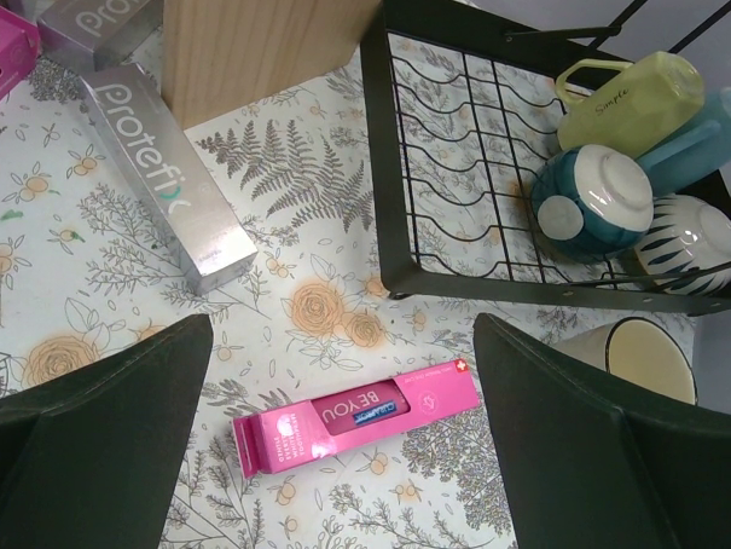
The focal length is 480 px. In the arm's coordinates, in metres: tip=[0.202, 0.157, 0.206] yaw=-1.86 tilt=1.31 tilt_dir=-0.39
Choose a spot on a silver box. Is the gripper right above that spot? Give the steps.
Silver box: pixel (160, 165)
Spot straight below the gripper: (242, 406)
Gap right in the picture ~ -0.075 m
Gap up in the picture ~ 0.148 m
Picture right, in the arm's axes = (cos(yaw), sin(yaw)) = (cos(-1.86), sin(-1.86)) = (-0.285, -0.958)
Picture up, in the arm's axes = (-sin(yaw), cos(yaw)) = (0.958, -0.285)
Move = gap right * picture right + gap up * picture up = -0.075 * (-0.285, -0.958) + 0.148 * (0.958, -0.285) = (0.163, 0.030) m
Goal = tip + move = (0.202, 0.157) + (0.163, 0.030) = (0.365, 0.187) m
Length of the move = sqrt(0.163**2 + 0.030**2) = 0.166 m
Lined up (within 0.02 m)? 0.166 >= 0.02, so no
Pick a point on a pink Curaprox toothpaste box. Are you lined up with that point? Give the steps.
Pink Curaprox toothpaste box: pixel (280, 439)
Spot straight below the gripper: (242, 406)
Gap right in the picture ~ 0.020 m
Gap up in the picture ~ -0.023 m
Picture right, in the arm's axes = (cos(yaw), sin(yaw)) = (cos(-1.86), sin(-1.86)) = (-0.285, -0.958)
Picture up, in the arm's axes = (-sin(yaw), cos(yaw)) = (0.958, -0.285)
Move = gap right * picture right + gap up * picture up = 0.020 * (-0.285, -0.958) + (-0.023) * (0.958, -0.285) = (-0.028, -0.013) m
Goal = tip + move = (0.202, 0.157) + (-0.028, -0.013) = (0.174, 0.144) m
Length of the move = sqrt((-0.028)**2 + (-0.013)**2) = 0.031 m
Lined up (within 0.02 m)? 0.031 >= 0.02, so no
